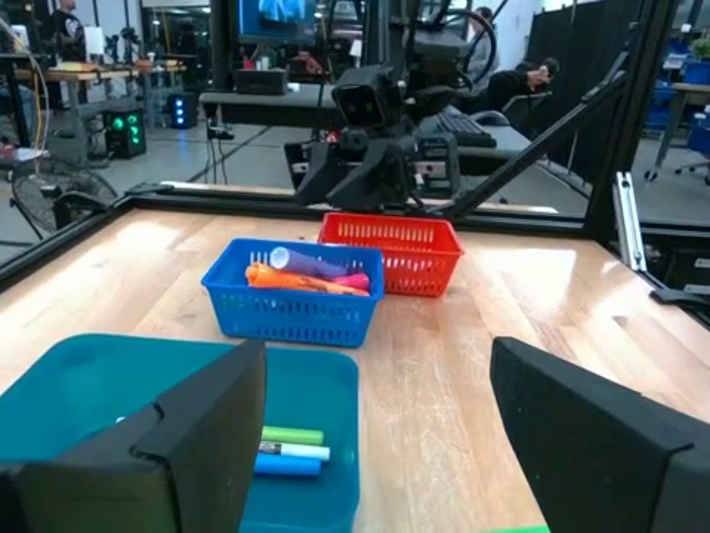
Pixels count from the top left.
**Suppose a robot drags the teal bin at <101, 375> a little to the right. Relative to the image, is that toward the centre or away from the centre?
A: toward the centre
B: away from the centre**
A: toward the centre

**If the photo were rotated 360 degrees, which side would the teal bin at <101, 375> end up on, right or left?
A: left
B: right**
A: left

